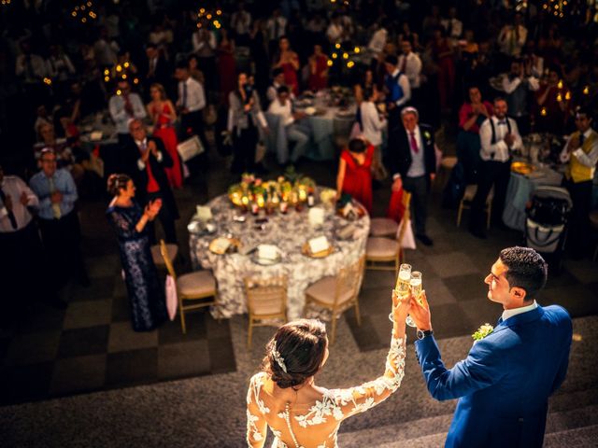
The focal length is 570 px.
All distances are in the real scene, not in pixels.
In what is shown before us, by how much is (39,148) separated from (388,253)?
445 cm

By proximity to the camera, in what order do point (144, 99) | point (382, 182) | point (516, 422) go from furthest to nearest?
point (144, 99) → point (382, 182) → point (516, 422)

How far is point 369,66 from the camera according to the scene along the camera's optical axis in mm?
11141

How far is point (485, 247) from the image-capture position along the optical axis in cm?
681

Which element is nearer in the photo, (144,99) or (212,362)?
(212,362)

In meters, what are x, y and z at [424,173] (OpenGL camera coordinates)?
(1.42, 0.58, -6.47)

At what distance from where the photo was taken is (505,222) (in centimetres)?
718

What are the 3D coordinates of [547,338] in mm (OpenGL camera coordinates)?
(1046, -483, -2414)

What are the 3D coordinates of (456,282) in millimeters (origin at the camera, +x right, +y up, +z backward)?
(1709, -634, -6211)

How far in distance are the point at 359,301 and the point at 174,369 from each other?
2.02 m

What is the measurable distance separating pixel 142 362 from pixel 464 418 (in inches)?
132

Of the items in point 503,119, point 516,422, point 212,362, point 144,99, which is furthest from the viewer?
point 144,99

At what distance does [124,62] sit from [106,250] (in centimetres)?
394

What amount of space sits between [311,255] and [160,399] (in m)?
1.82

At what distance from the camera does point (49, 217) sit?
5867mm

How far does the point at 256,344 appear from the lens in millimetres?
5391

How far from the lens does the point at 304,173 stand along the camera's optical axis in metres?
8.91

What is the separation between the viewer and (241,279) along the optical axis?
17.9ft

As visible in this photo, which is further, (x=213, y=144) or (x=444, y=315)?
(x=213, y=144)

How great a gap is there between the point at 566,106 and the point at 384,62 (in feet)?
10.0

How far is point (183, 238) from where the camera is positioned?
718cm

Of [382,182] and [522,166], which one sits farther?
[382,182]

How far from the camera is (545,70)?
9.59 meters
